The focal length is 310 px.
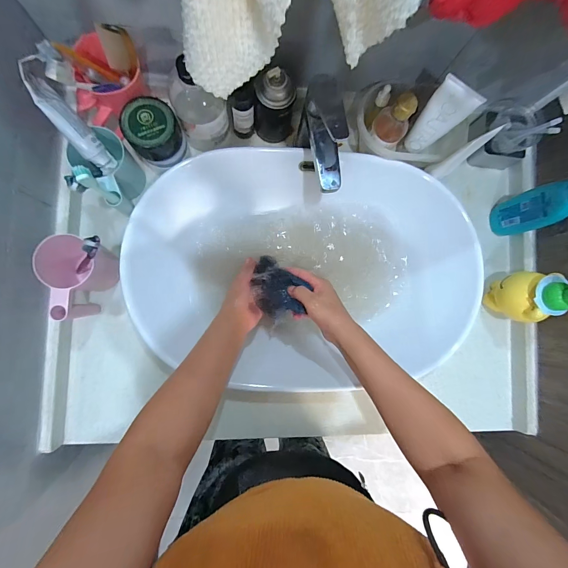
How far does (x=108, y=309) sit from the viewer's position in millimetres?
528

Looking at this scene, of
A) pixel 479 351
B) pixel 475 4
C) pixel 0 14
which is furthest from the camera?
pixel 479 351

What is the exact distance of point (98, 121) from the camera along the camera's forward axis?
480mm

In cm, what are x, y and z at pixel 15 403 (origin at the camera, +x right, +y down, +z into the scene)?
(-35.5, 15.9, 42.1)

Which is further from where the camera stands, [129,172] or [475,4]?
[129,172]

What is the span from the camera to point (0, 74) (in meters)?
0.387

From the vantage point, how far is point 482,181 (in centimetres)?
60.0

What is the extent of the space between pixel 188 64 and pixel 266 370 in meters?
0.452

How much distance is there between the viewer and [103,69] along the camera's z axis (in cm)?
44.4

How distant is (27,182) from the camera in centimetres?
43.3

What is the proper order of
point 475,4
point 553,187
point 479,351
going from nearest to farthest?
1. point 475,4
2. point 553,187
3. point 479,351

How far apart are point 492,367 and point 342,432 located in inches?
12.40

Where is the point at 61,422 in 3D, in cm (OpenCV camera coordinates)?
(-35.0, 22.0, 49.8)

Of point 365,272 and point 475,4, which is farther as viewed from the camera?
point 365,272

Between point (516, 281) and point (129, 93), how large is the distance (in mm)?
695

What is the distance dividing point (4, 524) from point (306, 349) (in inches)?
18.05

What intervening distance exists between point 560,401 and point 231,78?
67.0 cm

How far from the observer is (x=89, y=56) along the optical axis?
42.7 centimetres

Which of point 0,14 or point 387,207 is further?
point 387,207

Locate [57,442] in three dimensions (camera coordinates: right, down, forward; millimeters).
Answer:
(-351, 246, 490)

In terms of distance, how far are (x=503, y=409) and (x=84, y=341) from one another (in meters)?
0.762

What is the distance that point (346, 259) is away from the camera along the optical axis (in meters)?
0.611

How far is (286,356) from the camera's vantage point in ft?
1.837
